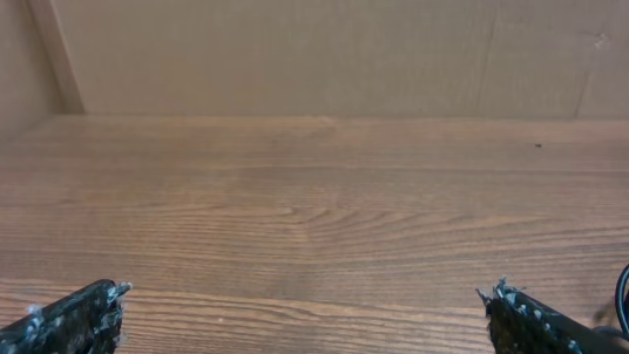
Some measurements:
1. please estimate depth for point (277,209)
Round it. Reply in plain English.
It's 41 centimeters away.
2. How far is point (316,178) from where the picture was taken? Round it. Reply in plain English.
About 46 centimeters from the camera.
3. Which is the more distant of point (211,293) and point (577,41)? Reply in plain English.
The farther one is point (577,41).
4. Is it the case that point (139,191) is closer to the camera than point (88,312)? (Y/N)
N
